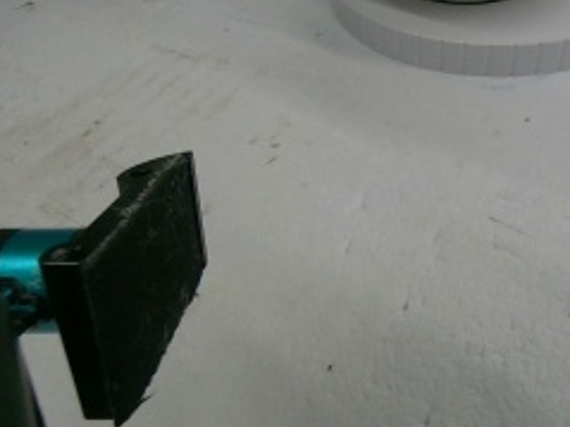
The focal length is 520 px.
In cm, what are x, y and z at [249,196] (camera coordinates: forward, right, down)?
(18.9, -1.2, -0.6)

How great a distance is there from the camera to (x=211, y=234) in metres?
0.180

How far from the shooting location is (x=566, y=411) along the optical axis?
0.389 feet

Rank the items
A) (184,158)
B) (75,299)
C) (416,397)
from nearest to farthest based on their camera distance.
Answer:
(75,299) < (184,158) < (416,397)

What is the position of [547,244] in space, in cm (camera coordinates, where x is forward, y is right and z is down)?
(15.0, 8.1, 1.0)

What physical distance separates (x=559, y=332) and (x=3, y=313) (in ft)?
0.416

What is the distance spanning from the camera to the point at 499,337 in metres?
0.135

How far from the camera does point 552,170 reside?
169 mm

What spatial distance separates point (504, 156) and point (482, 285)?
56 millimetres

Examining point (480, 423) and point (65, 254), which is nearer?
point (65, 254)

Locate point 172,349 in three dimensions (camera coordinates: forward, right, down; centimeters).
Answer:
(15.4, -3.1, 3.9)

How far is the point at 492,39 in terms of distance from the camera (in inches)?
8.03

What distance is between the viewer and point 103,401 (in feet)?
0.254

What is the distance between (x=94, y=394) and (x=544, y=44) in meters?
0.201

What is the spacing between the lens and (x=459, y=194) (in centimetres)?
17.0

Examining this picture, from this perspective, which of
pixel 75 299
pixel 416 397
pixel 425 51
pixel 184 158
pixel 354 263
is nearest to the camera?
pixel 75 299

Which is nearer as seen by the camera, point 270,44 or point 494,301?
point 494,301

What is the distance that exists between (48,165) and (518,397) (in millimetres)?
193

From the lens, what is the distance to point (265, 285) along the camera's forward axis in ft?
0.533

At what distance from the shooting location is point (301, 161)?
0.196 m

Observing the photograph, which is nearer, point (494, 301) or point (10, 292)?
point (10, 292)

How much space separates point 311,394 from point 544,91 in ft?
0.489

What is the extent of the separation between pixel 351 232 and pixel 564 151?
0.270ft
